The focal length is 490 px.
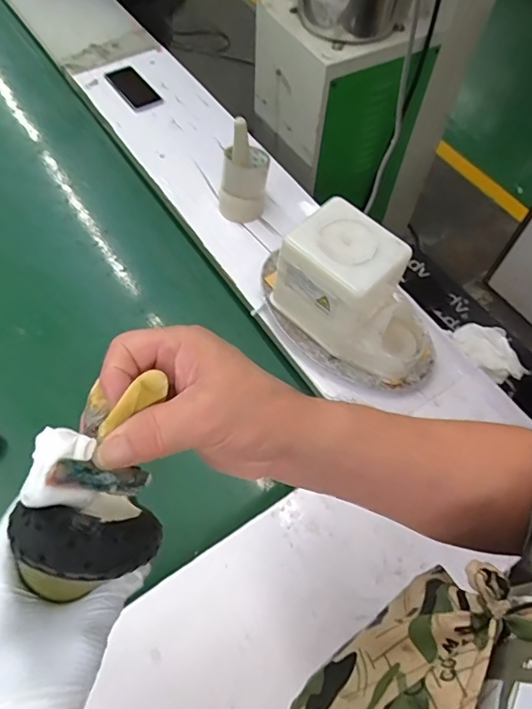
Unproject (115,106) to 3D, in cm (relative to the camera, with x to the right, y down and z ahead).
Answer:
(-33.7, -55.7, 110.7)

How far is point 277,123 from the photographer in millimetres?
1307

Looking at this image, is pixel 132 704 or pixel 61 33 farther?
pixel 61 33

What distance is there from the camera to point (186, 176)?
3.324ft

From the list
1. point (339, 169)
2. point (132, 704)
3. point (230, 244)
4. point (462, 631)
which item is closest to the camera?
point (462, 631)

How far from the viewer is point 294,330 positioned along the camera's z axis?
0.81 m

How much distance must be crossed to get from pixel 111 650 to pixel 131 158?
0.91 metres

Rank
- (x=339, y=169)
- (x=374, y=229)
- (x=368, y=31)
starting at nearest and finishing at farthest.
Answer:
(x=374, y=229)
(x=368, y=31)
(x=339, y=169)

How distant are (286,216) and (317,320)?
0.995 ft

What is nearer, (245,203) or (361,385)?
(361,385)

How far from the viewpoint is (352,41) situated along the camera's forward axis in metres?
1.04

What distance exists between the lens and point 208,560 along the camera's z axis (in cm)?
64.5

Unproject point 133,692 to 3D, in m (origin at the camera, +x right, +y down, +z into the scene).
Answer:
(-0.154, 0.391, 0.570)

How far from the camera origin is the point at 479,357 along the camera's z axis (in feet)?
2.92

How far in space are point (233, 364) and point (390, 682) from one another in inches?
8.44

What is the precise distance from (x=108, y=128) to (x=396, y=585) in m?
1.08

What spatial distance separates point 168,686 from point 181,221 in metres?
0.76

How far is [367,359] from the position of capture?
76.3 cm

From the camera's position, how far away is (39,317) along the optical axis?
89.3 centimetres

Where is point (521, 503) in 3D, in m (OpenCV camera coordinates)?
(0.176, 0.103, 0.340)

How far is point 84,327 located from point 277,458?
696 millimetres

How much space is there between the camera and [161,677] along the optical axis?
1.901 ft

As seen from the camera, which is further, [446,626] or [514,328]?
[514,328]
